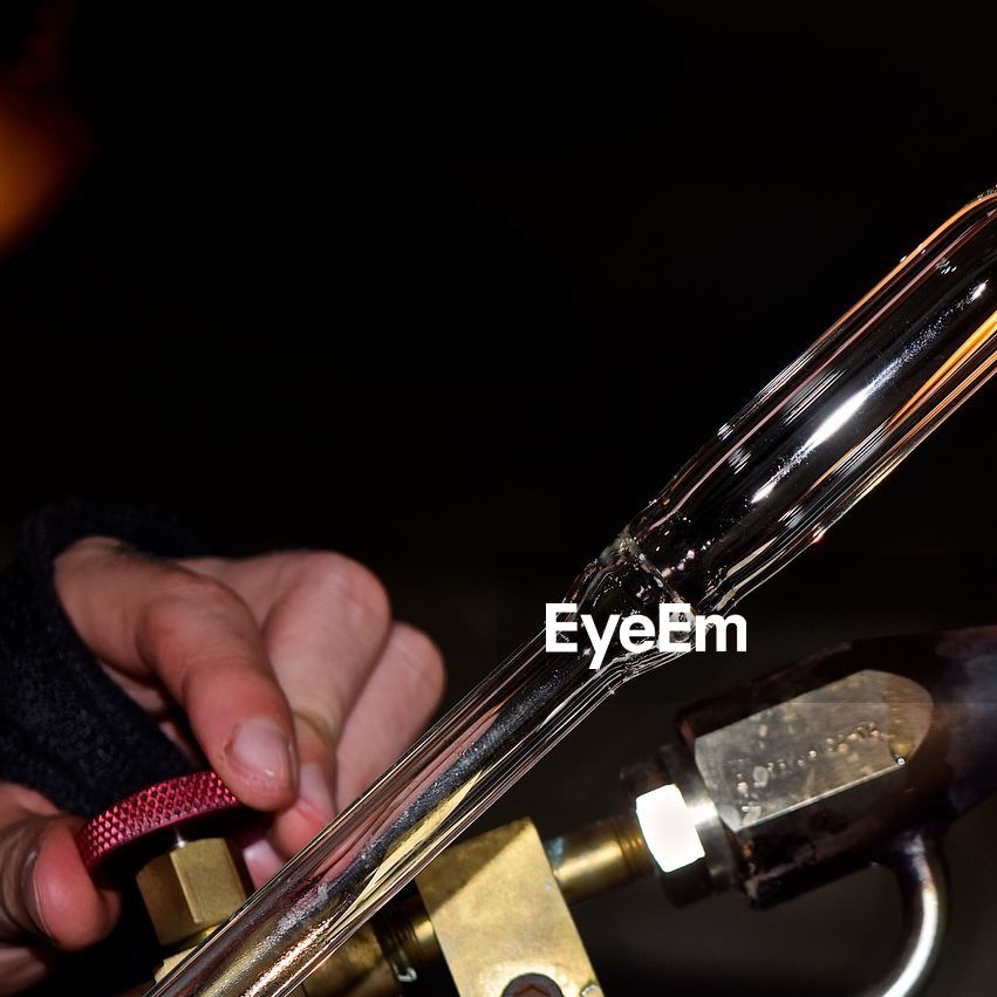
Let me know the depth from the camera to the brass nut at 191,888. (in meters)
0.387 meters
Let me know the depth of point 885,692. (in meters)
0.365 meters
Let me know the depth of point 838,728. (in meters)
0.365 meters
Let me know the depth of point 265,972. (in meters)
0.354 meters
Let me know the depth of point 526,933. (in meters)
0.375 meters
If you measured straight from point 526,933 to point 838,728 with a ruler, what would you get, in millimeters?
68 millimeters
